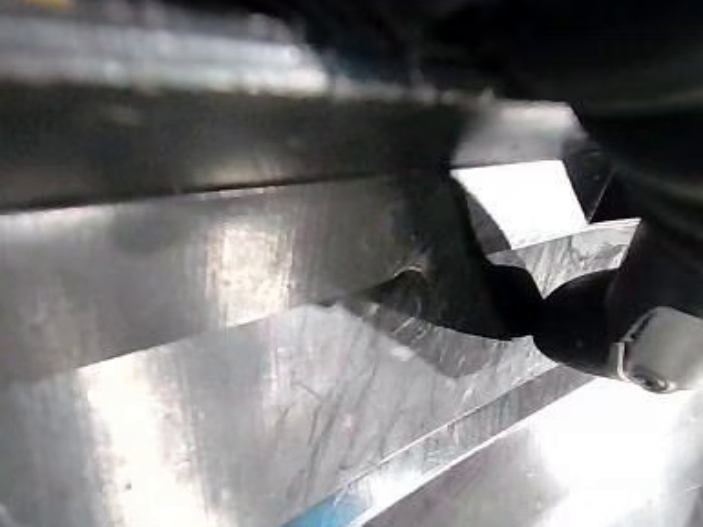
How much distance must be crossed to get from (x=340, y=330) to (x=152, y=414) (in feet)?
0.09

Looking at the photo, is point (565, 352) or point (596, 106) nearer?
point (596, 106)

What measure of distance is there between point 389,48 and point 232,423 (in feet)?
0.15

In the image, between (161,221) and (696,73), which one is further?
(161,221)

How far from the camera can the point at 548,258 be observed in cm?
10.2

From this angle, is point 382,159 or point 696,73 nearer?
point 696,73

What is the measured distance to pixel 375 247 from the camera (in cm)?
8.0

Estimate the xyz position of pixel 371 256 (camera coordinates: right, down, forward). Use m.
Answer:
(0.003, -0.001, 0.080)

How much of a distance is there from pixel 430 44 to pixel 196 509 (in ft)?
0.19

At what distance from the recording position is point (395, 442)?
0.08 metres

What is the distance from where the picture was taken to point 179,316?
6.6cm

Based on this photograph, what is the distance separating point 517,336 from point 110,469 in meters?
0.07

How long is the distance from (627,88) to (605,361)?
4.4 centimetres

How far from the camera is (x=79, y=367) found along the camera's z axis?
61mm

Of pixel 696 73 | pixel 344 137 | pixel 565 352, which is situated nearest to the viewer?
pixel 696 73

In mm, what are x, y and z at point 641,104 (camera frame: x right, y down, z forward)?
(24, -13, 47)

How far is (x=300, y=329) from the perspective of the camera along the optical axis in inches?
2.91

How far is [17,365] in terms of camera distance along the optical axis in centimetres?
5.8

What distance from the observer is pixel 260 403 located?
71 millimetres

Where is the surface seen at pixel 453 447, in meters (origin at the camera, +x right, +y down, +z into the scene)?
(0.017, 0.031, 0.090)

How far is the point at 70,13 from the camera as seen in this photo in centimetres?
4.1

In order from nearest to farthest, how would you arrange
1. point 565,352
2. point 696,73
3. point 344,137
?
point 696,73, point 344,137, point 565,352
